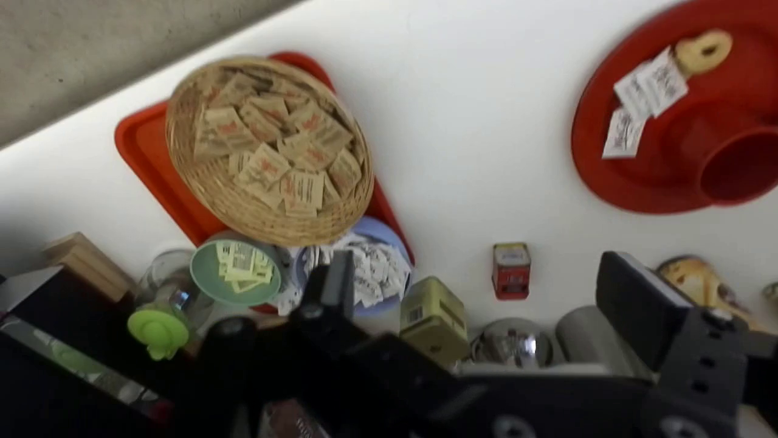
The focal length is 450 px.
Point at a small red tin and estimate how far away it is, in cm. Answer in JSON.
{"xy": [511, 274], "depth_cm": 59.0}
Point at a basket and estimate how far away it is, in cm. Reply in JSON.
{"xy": [267, 225], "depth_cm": 54.1}
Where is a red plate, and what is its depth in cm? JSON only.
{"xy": [608, 182], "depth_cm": 54.2}
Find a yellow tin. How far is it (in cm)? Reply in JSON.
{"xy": [434, 317], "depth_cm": 59.3}
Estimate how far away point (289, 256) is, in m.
0.592
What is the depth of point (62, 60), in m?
1.468
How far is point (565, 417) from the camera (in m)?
0.085
